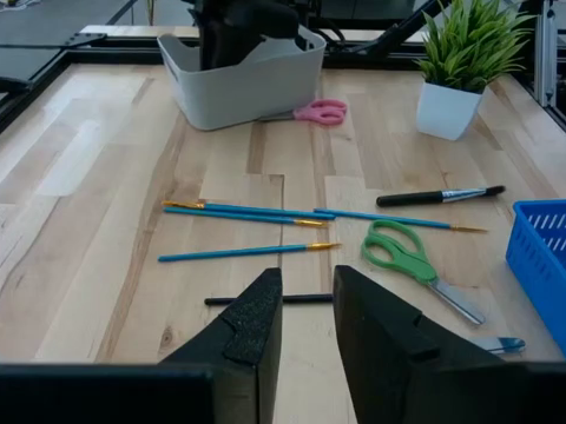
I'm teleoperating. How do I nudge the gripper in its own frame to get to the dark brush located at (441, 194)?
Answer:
6.3 inches to the right, 2.2 inches down and 10.9 inches forward
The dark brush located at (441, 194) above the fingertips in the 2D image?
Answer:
yes
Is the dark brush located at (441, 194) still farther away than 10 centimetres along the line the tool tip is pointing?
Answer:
yes
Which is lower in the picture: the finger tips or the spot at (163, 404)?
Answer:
the spot at (163, 404)
